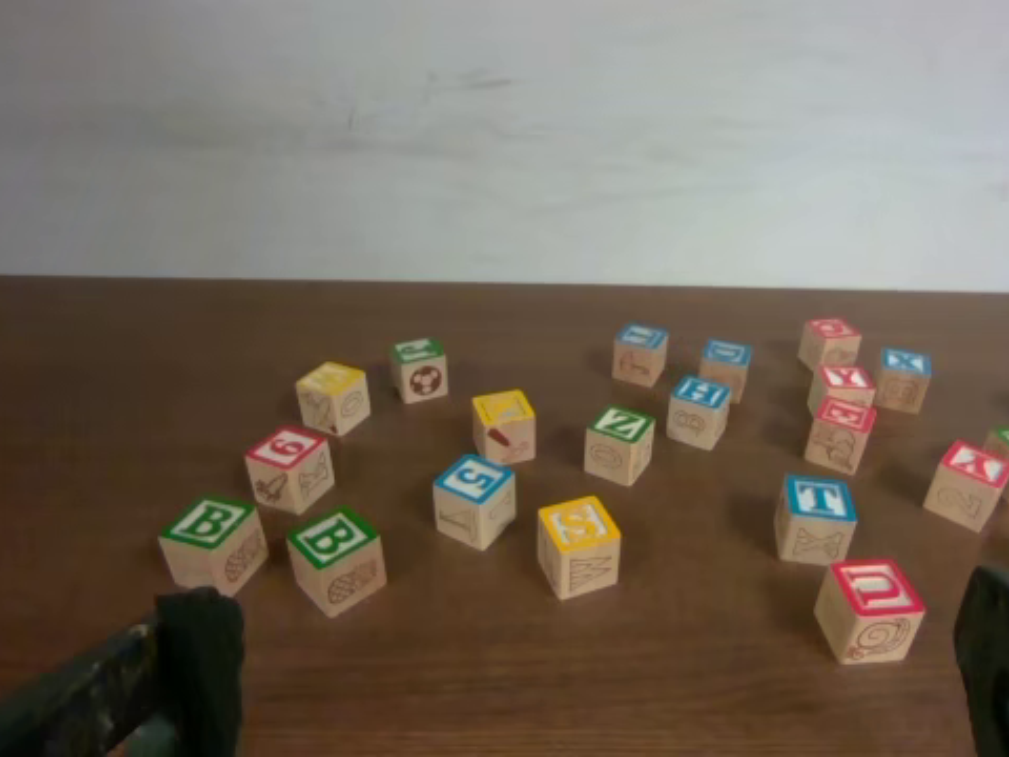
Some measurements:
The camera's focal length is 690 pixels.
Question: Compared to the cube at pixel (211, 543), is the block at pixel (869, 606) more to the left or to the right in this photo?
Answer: right

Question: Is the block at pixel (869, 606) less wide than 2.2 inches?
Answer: yes

